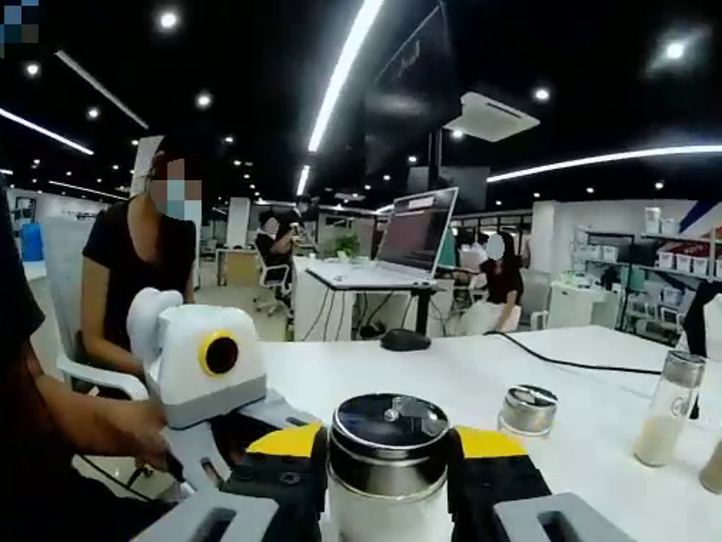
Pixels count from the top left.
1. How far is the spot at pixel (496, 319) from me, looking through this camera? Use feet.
about 7ft
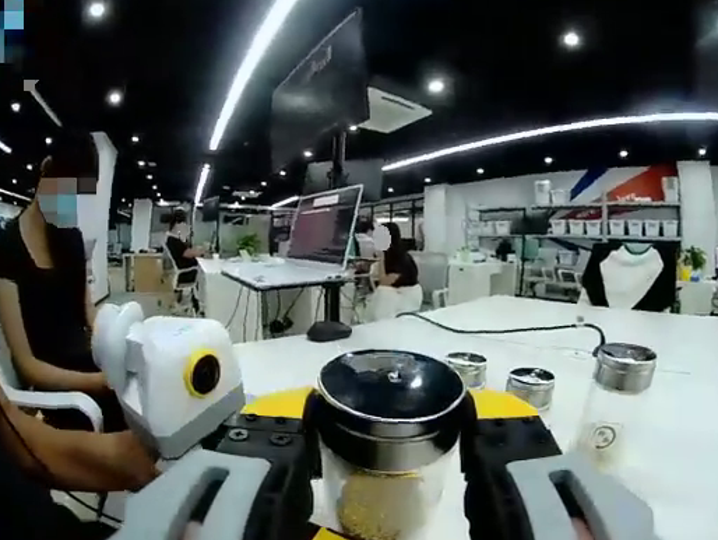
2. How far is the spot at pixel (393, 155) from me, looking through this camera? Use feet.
about 16ft
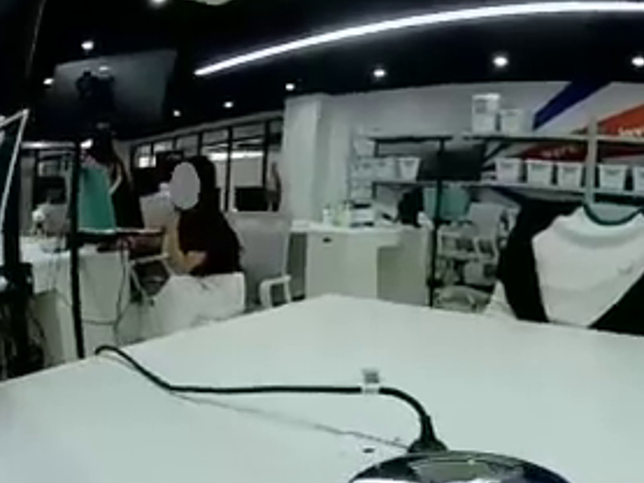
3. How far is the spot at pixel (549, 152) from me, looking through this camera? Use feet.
about 15ft
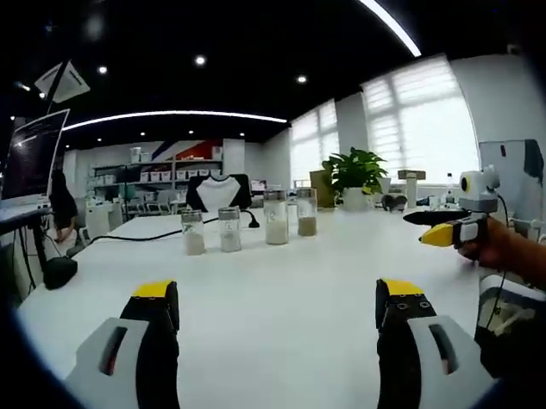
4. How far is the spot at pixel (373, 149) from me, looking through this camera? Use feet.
about 8ft
